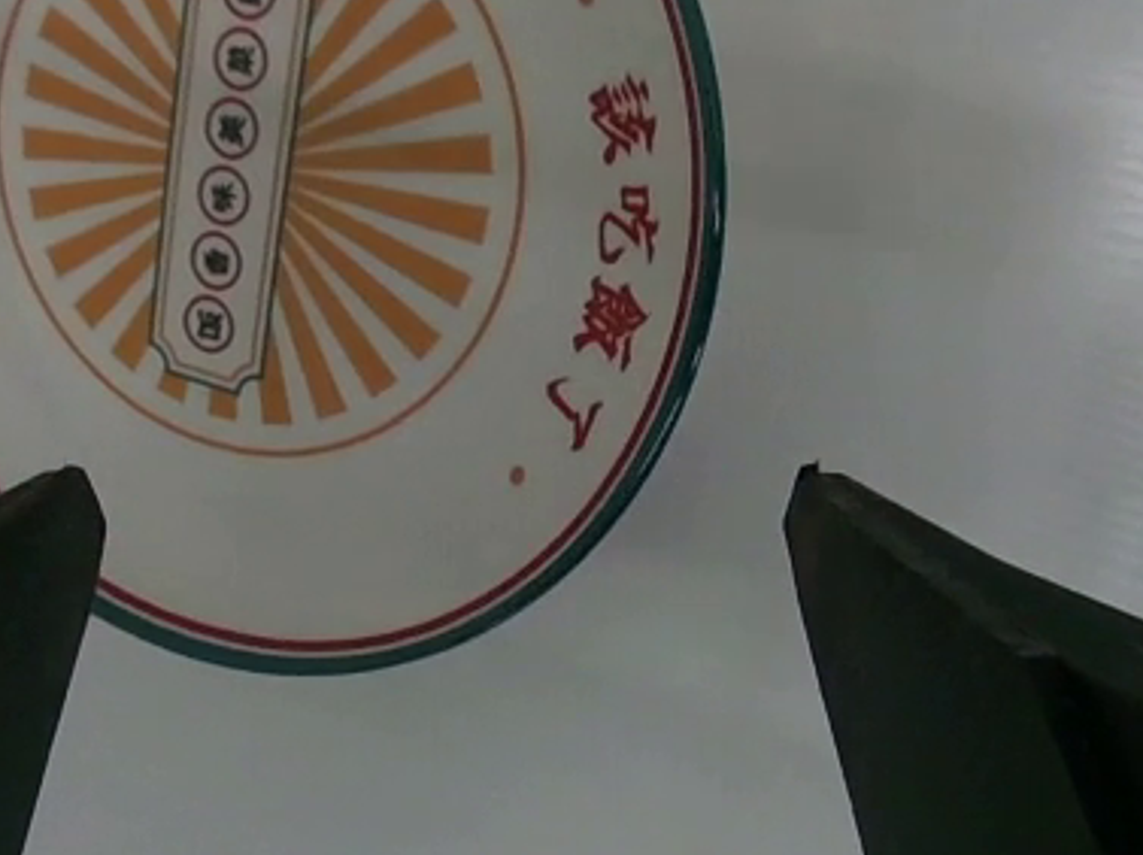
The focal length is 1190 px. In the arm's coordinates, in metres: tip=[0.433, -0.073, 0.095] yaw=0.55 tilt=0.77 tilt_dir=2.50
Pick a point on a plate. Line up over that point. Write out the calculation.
Plate: at (274, 119)
Where the gripper would land: (595, 383)
Offset right in the image ≈ -0.067 m
Offset up in the image ≈ 0.050 m
Image right, in the arm's axes = (cos(yaw), sin(yaw)) = (cos(0.55), sin(0.55)) = (0.853, 0.523)
Image up, in the arm's axes = (-sin(yaw), cos(yaw)) = (-0.523, 0.853)
Move = offset right × image right + offset up × image up = -0.067 × (0.853, 0.523) + 0.050 × (-0.523, 0.853) = (-0.083, 0.008) m
New position = tip + move = (0.433, -0.073) + (-0.083, 0.008) = (0.350, -0.065) m
Length of the move = √((-0.083)² + 0.008²) = 0.083 m
Lined up to begin with (within 0.02 m)? 0.083 ≥ 0.02, so no
